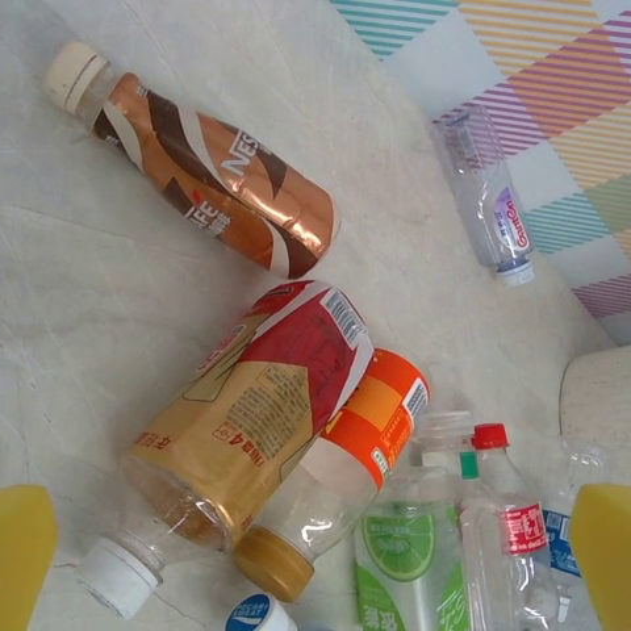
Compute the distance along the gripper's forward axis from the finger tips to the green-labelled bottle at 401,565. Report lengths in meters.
~0.138 meters
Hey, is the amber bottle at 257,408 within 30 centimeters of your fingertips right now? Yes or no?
yes
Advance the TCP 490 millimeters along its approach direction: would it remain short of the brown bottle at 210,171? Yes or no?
no
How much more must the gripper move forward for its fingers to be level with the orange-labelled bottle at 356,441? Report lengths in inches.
~6.2 inches
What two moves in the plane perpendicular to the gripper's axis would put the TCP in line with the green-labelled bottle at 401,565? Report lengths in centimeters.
right: 5.4 centimeters; down: 19.0 centimeters
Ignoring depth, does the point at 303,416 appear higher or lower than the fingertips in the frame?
higher
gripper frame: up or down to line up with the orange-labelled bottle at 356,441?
down
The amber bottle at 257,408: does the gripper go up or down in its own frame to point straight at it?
down
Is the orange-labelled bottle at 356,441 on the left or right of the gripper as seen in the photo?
right
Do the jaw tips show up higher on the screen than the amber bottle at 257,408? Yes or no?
no
